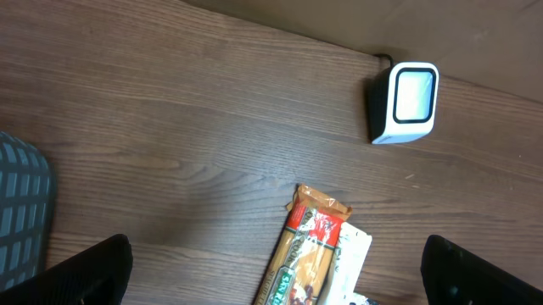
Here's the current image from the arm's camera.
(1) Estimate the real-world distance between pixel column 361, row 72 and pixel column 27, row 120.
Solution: Straight-line distance, pixel column 361, row 72 to pixel column 27, row 120: 53 cm.
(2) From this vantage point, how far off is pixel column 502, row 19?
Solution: The z-distance from the camera to pixel column 502, row 19 is 38 cm.
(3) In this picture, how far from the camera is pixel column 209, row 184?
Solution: The image puts pixel column 209, row 184 at a depth of 42 cm.
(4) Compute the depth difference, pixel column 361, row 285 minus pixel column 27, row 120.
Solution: The front-to-back separation from pixel column 27, row 120 back to pixel column 361, row 285 is 7 cm.
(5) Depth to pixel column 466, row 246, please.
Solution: From the lens, pixel column 466, row 246 is about 50 cm away.
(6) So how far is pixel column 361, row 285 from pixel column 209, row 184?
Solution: As the crow flies, pixel column 361, row 285 to pixel column 209, row 184 is 30 cm.
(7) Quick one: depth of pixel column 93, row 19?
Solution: Looking through the camera, pixel column 93, row 19 is about 42 cm away.
